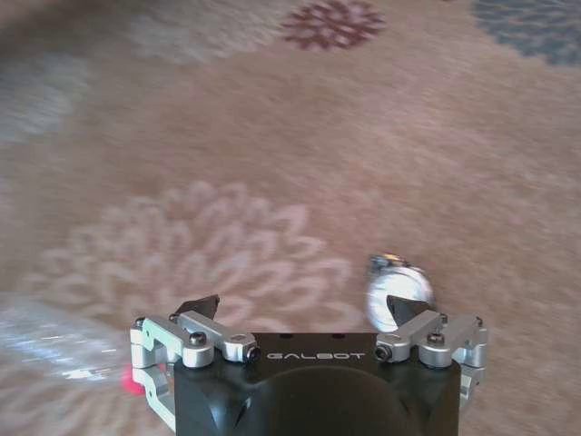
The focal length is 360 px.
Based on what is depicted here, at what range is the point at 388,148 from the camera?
0.51 meters

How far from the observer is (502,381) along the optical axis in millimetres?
320

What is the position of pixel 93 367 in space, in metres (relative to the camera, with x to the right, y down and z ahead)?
(-0.208, 0.159, 0.379)

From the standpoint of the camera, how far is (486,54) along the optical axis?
1.962ft

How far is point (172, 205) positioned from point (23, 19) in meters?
0.87

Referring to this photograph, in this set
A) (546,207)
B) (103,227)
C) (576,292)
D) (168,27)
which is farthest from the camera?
(168,27)

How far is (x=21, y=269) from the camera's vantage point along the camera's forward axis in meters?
0.47

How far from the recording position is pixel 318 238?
17.17 inches

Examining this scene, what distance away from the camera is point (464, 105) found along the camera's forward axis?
53.4cm

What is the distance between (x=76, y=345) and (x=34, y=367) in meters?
0.05

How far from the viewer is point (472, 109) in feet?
1.73

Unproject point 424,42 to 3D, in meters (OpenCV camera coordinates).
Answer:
(0.252, -0.324, 0.642)

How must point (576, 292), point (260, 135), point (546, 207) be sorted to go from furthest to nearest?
point (260, 135)
point (546, 207)
point (576, 292)

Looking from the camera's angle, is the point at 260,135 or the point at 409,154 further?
the point at 260,135

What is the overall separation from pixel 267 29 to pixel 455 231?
1.895 feet

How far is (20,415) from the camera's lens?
0.36 m

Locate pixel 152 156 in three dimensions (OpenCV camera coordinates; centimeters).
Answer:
(-21.2, -10.0, 56.1)

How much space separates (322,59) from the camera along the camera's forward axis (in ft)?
2.14

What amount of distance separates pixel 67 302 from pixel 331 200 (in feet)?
1.16

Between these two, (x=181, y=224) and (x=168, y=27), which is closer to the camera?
(x=181, y=224)

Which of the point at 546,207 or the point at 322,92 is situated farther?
the point at 322,92

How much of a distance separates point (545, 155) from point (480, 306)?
0.24m

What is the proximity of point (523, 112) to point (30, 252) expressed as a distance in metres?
0.72
